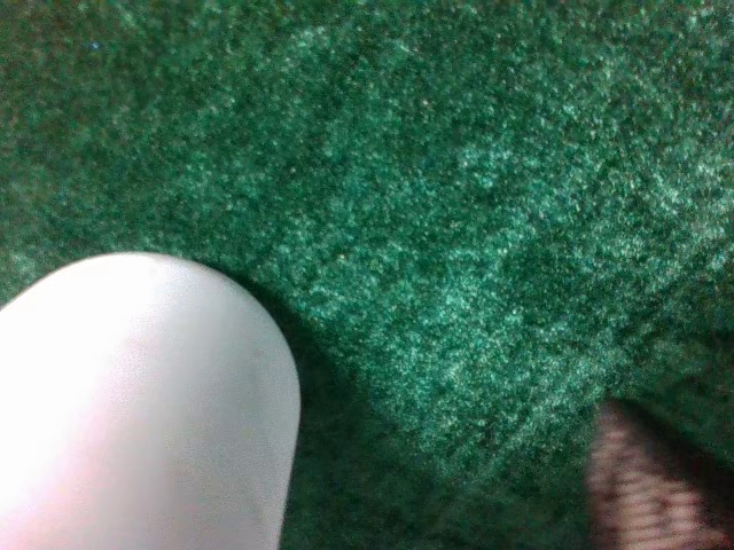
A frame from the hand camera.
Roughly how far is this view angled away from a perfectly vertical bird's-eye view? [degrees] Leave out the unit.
22

